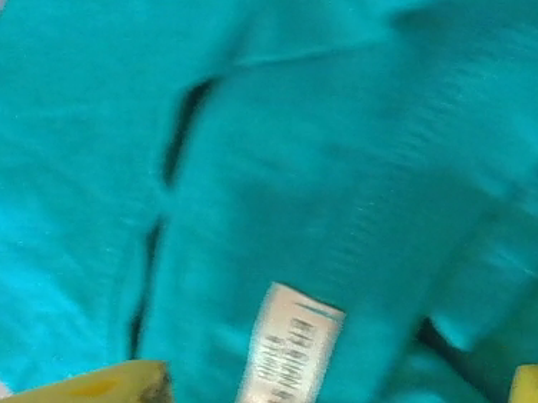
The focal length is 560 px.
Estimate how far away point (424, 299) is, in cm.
12.2
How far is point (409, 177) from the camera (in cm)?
11.7
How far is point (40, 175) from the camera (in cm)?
17.2
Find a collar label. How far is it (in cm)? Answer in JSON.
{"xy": [288, 360], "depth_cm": 13.1}
